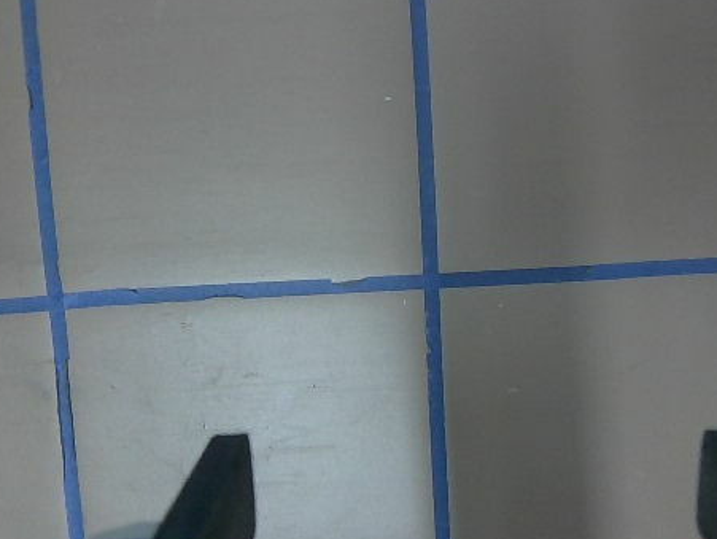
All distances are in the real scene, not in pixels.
spatial distance the spot at (21,170) to the spot at (366,517) = 0.308 m.
the spot at (368,70) z-depth = 0.458 m.
further back: the spot at (387,358) or the spot at (237,493) = The spot at (387,358).
the spot at (113,271) depth = 0.475 m.
the spot at (366,517) distance from lens = 0.475 m.
depth at the spot at (21,170) = 0.475 m.
sensor-to-spot at (496,112) distance = 0.454 m.
direct distance the spot at (237,493)–the spot at (113,271) = 0.373 m.
